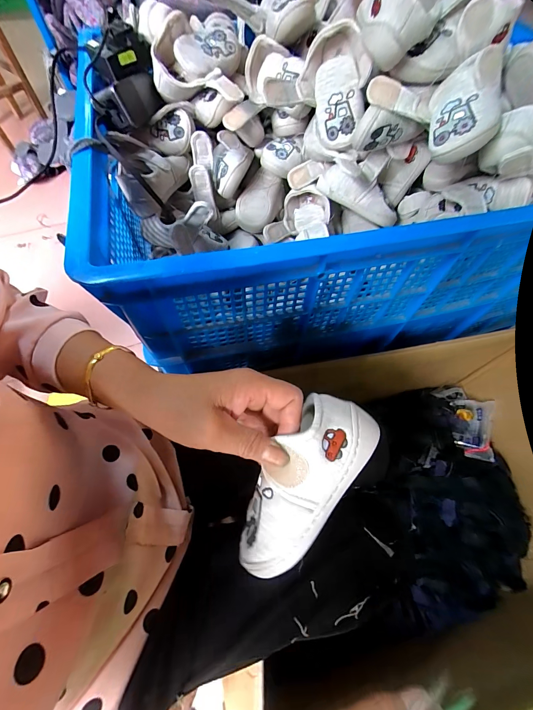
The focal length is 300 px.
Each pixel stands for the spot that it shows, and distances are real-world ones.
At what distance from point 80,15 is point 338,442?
65.66 inches

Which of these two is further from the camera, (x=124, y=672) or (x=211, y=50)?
(x=211, y=50)

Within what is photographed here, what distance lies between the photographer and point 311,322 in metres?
0.478

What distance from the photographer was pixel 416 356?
0.574 meters

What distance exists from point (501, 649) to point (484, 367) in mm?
520

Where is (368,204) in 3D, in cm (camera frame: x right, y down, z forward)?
(17.2, -25.2, 49.8)

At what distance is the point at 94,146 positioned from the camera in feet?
1.307

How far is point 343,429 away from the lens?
22.6cm

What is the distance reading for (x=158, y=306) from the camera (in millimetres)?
346

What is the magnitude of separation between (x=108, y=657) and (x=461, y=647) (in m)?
0.573

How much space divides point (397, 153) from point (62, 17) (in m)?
1.403

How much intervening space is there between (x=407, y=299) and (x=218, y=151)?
16.86 inches

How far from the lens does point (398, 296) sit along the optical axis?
465 mm

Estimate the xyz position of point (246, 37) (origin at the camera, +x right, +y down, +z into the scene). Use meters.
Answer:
(-0.037, -0.606, 0.566)

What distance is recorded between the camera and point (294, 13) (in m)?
0.423

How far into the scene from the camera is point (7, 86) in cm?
122.9

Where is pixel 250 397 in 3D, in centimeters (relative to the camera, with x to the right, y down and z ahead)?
(-1.1, 3.0, 21.1)

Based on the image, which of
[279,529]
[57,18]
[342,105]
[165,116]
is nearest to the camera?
[279,529]

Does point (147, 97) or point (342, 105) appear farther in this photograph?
point (147, 97)

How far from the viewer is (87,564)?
22.6cm

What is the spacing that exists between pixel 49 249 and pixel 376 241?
1.182 m

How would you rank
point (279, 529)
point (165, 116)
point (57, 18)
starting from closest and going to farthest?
1. point (279, 529)
2. point (165, 116)
3. point (57, 18)

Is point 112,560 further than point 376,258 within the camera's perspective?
No
